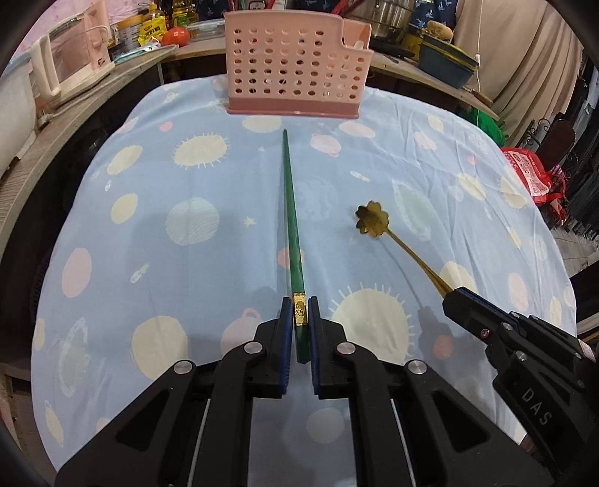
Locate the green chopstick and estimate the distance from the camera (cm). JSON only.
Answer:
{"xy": [290, 209], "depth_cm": 17.4}

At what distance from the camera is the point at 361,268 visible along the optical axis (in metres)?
0.167

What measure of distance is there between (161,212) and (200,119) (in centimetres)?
15.8

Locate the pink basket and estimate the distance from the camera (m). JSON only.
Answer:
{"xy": [295, 69], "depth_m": 0.221}

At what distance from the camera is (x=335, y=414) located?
0.112 meters

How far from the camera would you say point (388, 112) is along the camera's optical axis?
0.305m

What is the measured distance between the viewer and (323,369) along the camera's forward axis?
72 mm

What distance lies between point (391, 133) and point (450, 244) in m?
0.175

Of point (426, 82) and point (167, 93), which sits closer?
point (167, 93)

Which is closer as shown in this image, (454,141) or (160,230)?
(160,230)

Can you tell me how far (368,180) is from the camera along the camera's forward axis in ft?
0.709

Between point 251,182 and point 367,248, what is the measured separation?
0.382ft

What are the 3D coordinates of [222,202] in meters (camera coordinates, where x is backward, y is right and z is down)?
(-0.186, -0.065, -0.034)

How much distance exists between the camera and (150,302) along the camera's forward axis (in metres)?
0.136

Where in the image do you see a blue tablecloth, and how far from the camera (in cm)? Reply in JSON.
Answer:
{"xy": [195, 180], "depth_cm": 19.7}

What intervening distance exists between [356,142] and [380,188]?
0.246ft

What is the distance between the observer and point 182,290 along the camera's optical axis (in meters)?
0.145

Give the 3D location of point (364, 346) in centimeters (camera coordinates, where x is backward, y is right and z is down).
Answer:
(-13.7, 4.3, 6.8)

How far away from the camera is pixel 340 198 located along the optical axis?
200 millimetres
